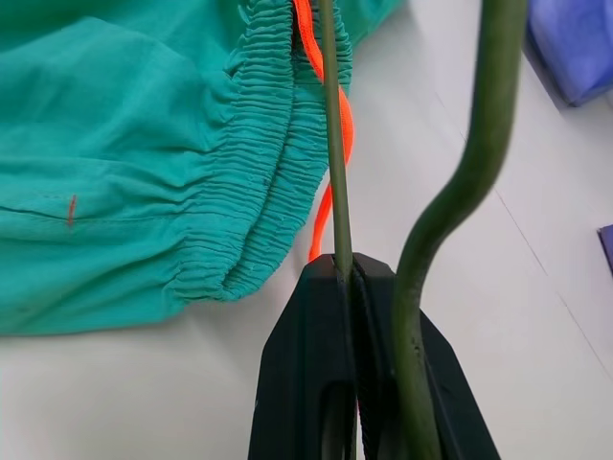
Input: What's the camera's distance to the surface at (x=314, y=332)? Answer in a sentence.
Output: The camera is separated from the surface at (x=314, y=332) by 0.063 m.
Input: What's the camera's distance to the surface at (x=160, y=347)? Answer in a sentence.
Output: The camera is separated from the surface at (x=160, y=347) by 0.122 m.
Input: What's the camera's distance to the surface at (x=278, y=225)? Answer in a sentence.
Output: The camera is separated from the surface at (x=278, y=225) by 0.129 m.
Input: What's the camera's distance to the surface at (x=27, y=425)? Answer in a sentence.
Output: The camera is separated from the surface at (x=27, y=425) by 0.106 m.
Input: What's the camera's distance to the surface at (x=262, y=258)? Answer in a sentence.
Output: The camera is separated from the surface at (x=262, y=258) by 0.126 m.
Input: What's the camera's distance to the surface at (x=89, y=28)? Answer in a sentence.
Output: The camera is separated from the surface at (x=89, y=28) by 0.126 m.
